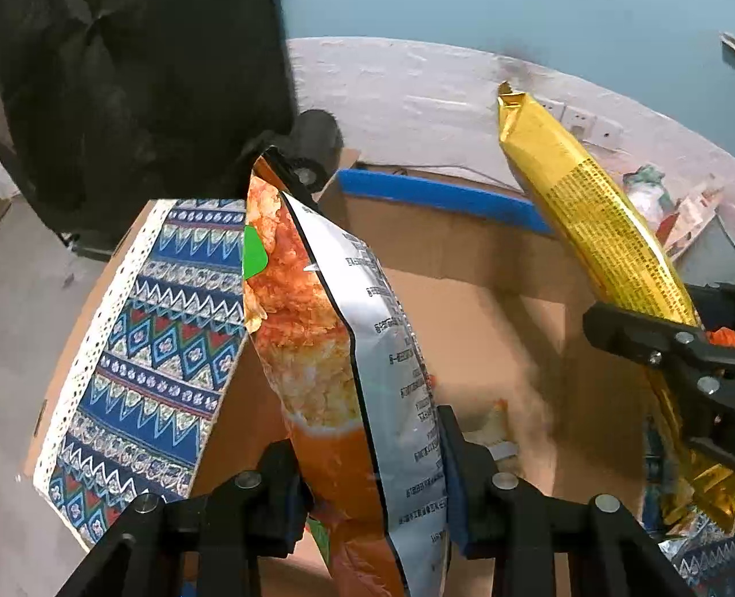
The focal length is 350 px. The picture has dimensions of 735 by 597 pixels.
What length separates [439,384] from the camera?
0.908 feet

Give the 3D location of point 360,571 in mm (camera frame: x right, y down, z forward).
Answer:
(-2, 75, 76)

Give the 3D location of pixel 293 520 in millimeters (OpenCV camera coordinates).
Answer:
(-18, 52, 69)

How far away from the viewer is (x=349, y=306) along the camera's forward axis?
0.258ft

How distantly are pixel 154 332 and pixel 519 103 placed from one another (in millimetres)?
364

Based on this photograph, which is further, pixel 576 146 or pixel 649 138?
pixel 649 138

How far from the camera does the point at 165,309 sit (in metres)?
0.331

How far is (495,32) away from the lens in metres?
0.557

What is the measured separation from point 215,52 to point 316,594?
0.737 m

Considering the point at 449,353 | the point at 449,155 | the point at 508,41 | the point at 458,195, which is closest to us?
the point at 458,195

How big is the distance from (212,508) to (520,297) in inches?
12.35

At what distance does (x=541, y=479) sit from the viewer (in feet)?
0.732

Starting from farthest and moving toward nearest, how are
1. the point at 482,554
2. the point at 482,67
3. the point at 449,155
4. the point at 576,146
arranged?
1. the point at 449,155
2. the point at 482,67
3. the point at 576,146
4. the point at 482,554

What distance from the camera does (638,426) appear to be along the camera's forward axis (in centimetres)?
14.1

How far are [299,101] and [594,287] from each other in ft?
2.973

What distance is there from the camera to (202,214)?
0.385 m

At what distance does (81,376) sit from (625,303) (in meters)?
0.449

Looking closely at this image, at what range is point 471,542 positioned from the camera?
6.1cm

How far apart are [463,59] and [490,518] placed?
2.755ft

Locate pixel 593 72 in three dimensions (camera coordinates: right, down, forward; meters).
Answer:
(0.498, -0.521, 0.545)

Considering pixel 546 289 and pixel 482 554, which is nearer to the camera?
pixel 482 554

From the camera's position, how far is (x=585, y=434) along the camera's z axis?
0.654 feet

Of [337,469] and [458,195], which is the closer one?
[337,469]
